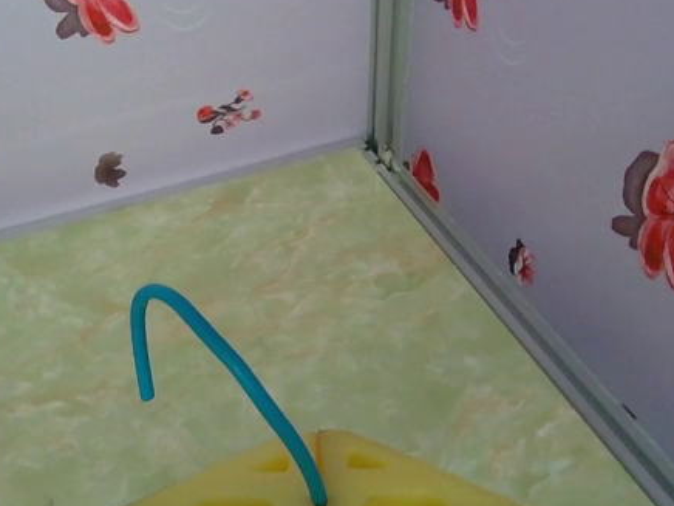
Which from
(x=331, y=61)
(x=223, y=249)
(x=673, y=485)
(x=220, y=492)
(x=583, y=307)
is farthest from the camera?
(x=331, y=61)

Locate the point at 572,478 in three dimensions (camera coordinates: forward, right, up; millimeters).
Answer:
(403, 153, -146)

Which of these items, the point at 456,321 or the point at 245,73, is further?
the point at 245,73

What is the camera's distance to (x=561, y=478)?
1.323ft

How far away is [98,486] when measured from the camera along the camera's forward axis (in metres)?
0.398

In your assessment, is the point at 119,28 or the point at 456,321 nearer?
the point at 456,321

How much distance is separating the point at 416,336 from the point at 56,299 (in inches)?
12.28

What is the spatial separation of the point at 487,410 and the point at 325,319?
0.473ft

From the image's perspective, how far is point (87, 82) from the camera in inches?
21.87

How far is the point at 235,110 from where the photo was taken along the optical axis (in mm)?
639

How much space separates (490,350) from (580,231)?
0.118 meters

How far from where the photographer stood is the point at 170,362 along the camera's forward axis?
47.0 centimetres

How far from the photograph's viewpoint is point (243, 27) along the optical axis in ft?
1.916

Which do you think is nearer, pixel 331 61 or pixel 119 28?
pixel 119 28

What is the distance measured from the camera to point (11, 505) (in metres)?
0.389

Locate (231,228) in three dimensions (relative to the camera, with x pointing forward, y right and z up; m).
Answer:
(0.584, -0.104, 0.025)

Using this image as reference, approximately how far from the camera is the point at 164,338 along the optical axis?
0.488 meters

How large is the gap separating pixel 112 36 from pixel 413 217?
332 mm

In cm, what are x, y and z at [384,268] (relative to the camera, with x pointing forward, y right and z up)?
(54.4, 4.2, -1.3)

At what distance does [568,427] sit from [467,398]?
6.9 centimetres

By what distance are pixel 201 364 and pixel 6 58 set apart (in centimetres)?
32.5

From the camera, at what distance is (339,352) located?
47.7cm

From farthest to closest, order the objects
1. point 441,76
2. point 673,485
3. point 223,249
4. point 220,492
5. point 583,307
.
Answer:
1. point 441,76
2. point 223,249
3. point 583,307
4. point 673,485
5. point 220,492
